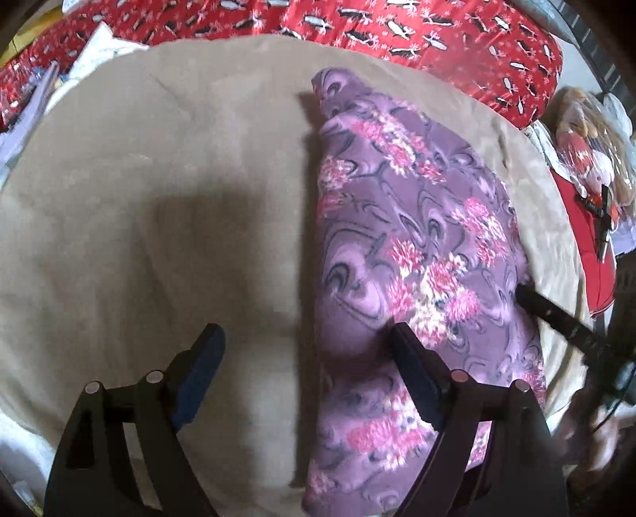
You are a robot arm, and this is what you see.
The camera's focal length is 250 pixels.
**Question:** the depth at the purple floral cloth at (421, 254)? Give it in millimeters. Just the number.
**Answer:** 129

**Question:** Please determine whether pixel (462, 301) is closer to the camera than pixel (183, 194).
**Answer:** yes

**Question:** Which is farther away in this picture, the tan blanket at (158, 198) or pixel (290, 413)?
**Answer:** tan blanket at (158, 198)

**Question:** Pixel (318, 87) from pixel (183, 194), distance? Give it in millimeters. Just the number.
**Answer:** 133

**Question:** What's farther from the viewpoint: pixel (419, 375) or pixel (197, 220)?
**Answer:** pixel (197, 220)

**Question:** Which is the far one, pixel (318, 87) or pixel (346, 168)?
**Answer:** pixel (318, 87)

